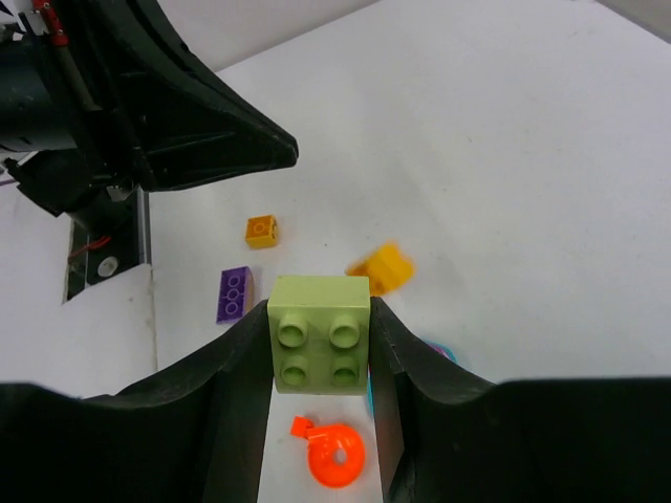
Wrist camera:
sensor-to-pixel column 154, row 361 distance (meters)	0.444
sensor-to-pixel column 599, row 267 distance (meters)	0.374
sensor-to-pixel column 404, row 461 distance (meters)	0.069
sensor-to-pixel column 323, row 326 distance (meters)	0.129
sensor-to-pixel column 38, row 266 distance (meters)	0.578
